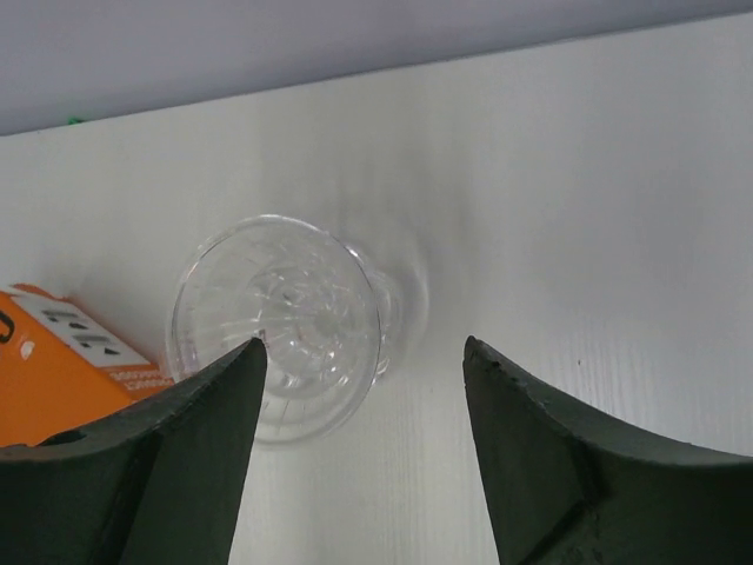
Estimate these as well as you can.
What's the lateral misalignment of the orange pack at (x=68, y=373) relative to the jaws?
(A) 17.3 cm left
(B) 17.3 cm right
A

